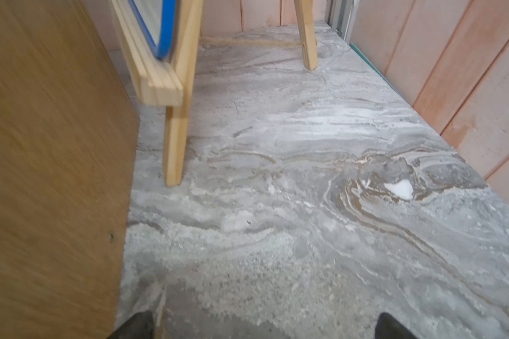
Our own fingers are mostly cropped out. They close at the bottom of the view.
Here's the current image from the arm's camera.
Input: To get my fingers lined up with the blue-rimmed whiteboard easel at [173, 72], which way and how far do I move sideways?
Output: Looks like 2.3 inches left.
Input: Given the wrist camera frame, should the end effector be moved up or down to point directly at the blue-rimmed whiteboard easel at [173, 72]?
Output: Shift up, then it points at the blue-rimmed whiteboard easel at [173, 72].
